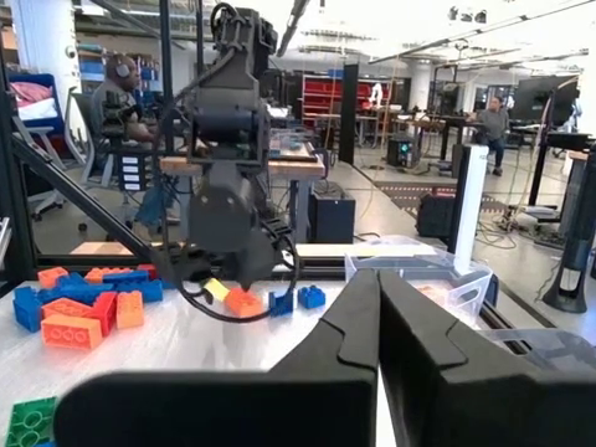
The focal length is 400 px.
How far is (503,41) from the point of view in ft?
14.237

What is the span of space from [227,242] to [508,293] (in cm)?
263.6

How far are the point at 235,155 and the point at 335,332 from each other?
369 millimetres

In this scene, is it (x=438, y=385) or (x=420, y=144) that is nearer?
(x=438, y=385)

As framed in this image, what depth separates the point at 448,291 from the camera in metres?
0.666

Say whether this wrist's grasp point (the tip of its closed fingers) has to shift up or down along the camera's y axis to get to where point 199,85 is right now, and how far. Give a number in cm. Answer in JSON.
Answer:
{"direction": "up", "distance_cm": 16.4}

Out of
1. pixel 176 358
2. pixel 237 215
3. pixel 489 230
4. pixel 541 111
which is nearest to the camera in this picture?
pixel 237 215

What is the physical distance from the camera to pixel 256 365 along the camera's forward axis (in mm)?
484

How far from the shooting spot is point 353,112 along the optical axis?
178.85 inches

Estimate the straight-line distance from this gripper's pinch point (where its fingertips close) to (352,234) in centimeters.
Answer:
242.3

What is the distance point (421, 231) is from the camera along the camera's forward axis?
11.439 feet

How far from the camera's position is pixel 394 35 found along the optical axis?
4.378 meters

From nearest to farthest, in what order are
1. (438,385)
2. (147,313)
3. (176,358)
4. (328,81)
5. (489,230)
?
(438,385)
(176,358)
(147,313)
(489,230)
(328,81)

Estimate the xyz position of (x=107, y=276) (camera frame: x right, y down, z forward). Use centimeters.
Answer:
(-29.1, 8.1, 64.1)

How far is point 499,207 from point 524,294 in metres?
1.707

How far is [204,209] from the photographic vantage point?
38.5 cm

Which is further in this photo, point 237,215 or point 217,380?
point 237,215

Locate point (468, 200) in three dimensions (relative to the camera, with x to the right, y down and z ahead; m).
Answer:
(1.114, -0.150, 2.540)

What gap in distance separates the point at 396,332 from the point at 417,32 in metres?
4.969

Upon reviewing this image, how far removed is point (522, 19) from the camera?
4.192 metres

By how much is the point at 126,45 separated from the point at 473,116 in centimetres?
390.4

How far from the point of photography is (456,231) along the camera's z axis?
2.657 meters

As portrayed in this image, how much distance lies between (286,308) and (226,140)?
28.4 centimetres

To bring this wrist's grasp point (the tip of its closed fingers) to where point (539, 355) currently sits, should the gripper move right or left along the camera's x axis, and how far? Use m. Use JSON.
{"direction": "right", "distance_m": 0.248}

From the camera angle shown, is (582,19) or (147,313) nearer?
(147,313)

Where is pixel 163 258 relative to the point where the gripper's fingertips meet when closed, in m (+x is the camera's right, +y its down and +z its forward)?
(-0.171, 0.022, 0.362)

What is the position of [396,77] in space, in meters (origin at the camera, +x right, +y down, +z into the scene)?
(1.149, -1.694, 4.578)
